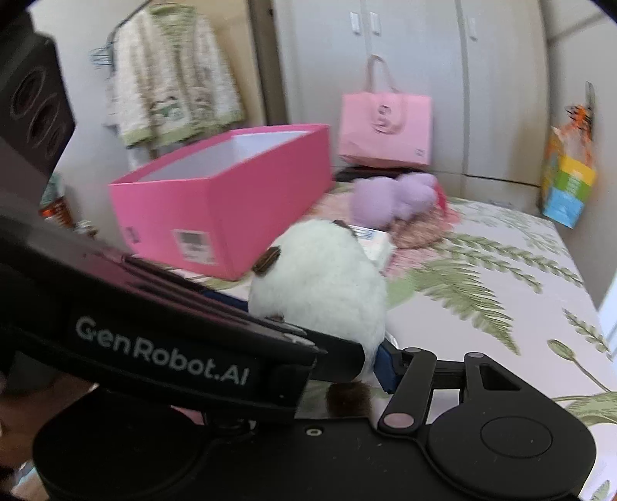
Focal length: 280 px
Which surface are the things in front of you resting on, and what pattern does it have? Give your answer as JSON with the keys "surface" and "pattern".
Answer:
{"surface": "table", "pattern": "green fern and leaf print on white"}
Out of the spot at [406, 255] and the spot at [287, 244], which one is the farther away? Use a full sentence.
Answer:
Of the spot at [406, 255] and the spot at [287, 244], the camera is farther from the spot at [406, 255].
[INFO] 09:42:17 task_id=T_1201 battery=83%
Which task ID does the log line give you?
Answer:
T_1201
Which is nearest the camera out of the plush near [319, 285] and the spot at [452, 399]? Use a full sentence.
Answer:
Weighing the plush near [319, 285] against the spot at [452, 399] for camera distance, the nearer is the plush near [319, 285].
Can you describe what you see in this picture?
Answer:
A black gripper marked GenRobot.AI is at a fluffy white object on a leaf-patterned table, with a pink box, a purple soft toy and a pink bag behind it, and a knitted cardigan hanging in the background.
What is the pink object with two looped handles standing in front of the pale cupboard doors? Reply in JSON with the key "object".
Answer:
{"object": "gift bag"}
